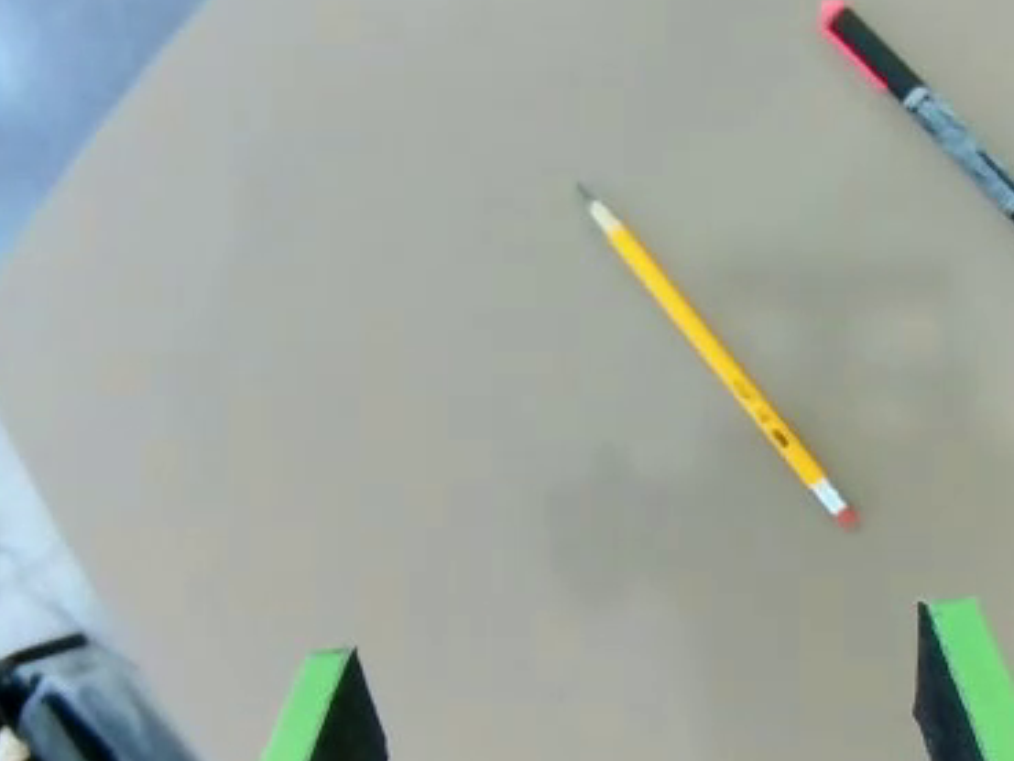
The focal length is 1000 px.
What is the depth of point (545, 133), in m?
0.383
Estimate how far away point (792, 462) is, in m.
0.354
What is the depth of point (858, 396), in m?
0.355
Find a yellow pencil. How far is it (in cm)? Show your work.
Position in the image: (754, 405)
Edges: (578, 185), (853, 525)
Size in the image = √((853 − 578)² + (525 − 185)²) = 437 px
True size ≈ 16.5 cm
Distance = focal length × true size / size in the image = 1000 × 16.5 / 437 = 37.8 cm
